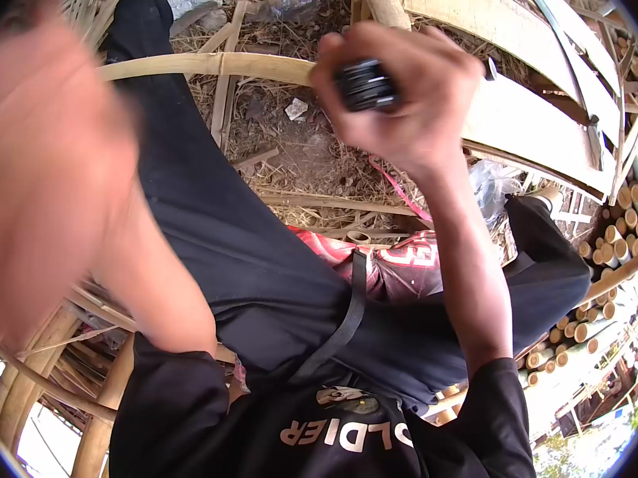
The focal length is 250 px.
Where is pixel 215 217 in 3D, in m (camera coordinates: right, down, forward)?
(-0.109, -0.023, 0.241)

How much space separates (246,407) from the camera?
8.45 inches

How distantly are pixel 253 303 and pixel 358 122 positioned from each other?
22.5 centimetres

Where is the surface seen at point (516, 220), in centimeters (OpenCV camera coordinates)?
(51.0, -4.5, 47.7)

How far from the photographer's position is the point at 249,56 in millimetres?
167

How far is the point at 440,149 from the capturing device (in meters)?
0.126

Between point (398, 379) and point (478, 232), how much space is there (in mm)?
262

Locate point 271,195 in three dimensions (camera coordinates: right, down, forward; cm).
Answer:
(-11.5, -10.6, 57.7)

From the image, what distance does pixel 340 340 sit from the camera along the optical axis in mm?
284

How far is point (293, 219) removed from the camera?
0.597 metres

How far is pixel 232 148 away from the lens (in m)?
0.533

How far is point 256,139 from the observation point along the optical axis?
21.20 inches

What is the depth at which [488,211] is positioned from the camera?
1.970ft

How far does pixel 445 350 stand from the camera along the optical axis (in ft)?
0.983
